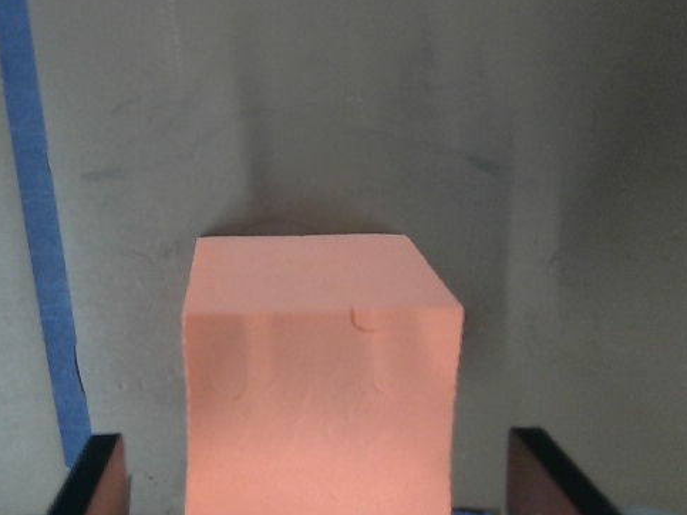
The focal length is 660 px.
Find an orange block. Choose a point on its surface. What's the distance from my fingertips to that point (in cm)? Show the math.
Where the fingertips would meet: at (312, 449), depth: about 16.0 cm
Orange block: at (322, 337), depth: about 14.0 cm
Forward = object depth - fingertip depth = 14.0 - 16.0 = -2.0 cm
Right of the fingertips: about 0.0 cm
Down from the fingertips: about -3.1 cm
Straight-line distance = sqrt(forward^2 + right^2 + down^2) = sqrt((-2.0)^2 + 0.0^2 + (-3.1)^2) = 3.7 cm
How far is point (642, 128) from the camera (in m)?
0.187
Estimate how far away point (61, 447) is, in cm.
20.9
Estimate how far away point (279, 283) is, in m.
0.155
